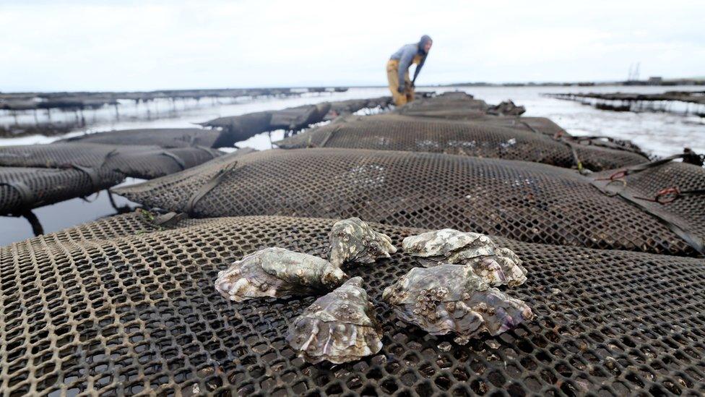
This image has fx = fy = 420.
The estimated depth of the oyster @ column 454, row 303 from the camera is 31.0 cm.
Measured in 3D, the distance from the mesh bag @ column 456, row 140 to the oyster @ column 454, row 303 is 59.3 cm.
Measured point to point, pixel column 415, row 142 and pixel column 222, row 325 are 61.1 cm apart.
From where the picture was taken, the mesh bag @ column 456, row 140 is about 85.3 cm away.
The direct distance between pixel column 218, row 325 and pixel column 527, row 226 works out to 36.6 cm.
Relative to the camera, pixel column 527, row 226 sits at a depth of 50.1 cm.
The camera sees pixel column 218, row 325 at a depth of 32.8 cm.
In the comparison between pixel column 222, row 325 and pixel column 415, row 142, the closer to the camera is pixel column 222, row 325.
